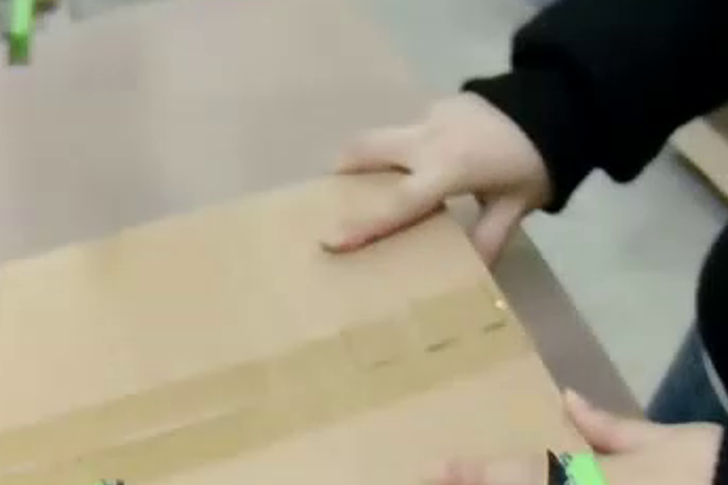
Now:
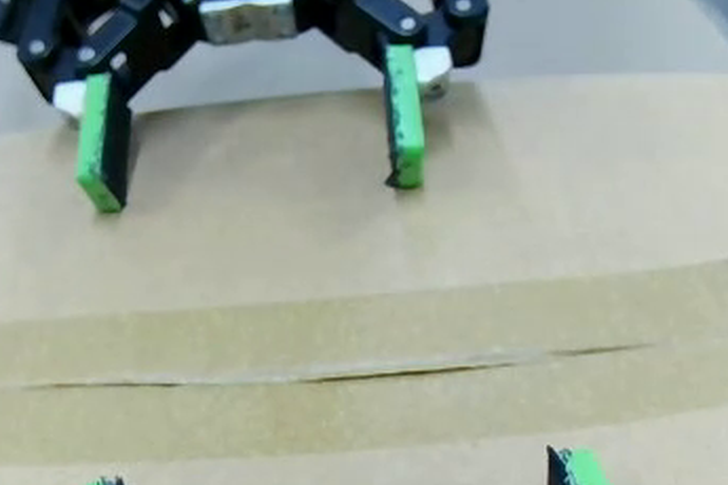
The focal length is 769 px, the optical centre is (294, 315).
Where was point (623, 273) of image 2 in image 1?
[317, 345]
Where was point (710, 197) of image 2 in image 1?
[373, 274]
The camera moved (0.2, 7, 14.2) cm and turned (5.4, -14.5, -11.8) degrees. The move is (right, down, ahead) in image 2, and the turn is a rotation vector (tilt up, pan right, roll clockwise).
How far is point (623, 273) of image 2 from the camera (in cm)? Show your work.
Match in image 1: (317, 345)
Lens distortion: too large to triangulate
Estimated depth ≈ 19.9 cm
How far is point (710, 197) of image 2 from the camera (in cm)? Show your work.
Match in image 1: (373, 274)
Lens distortion: too large to triangulate
Estimated depth ≈ 21.6 cm
